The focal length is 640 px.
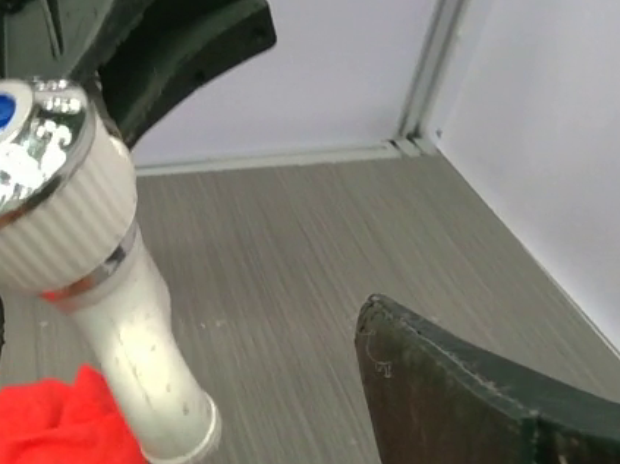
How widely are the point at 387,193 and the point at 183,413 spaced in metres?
0.69

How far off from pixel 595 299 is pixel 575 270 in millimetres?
37

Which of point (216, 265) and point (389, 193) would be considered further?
point (389, 193)

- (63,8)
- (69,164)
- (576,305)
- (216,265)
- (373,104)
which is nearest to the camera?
(69,164)

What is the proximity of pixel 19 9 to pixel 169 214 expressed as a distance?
19.70 inches

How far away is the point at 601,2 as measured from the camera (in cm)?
66.6

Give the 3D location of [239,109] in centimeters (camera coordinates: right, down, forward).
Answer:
(-9.7, -16.6, 85.1)

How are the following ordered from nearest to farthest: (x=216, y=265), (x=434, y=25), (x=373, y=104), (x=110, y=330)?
(x=110, y=330), (x=216, y=265), (x=434, y=25), (x=373, y=104)

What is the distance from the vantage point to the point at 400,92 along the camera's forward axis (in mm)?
930

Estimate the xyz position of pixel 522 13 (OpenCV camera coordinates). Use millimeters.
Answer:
(229, -242, 757)

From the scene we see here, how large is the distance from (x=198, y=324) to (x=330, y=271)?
0.525ft

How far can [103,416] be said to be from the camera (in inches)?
18.49

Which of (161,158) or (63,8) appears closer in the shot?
(63,8)

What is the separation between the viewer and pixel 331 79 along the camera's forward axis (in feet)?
2.86

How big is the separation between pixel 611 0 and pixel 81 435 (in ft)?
2.02

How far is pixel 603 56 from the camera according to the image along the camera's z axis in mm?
670

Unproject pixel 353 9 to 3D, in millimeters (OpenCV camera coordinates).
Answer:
(51, -277, 811)

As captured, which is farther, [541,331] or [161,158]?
[161,158]

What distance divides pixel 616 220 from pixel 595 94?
0.410ft

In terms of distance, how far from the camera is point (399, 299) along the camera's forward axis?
671mm

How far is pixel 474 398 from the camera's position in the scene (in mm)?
92

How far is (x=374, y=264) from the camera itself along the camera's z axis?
0.71 metres

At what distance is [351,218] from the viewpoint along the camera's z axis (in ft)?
2.49
